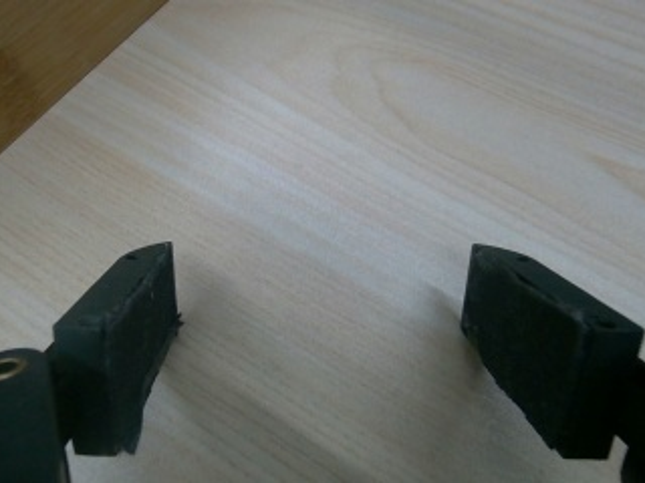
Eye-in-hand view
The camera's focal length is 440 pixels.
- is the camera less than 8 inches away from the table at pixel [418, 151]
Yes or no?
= yes
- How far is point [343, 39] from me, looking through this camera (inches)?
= 5.8
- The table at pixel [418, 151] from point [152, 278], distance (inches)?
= 3.4
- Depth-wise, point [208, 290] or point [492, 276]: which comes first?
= point [492, 276]
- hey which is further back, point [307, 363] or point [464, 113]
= point [464, 113]
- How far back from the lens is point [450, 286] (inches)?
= 4.4
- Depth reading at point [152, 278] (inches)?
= 2.9
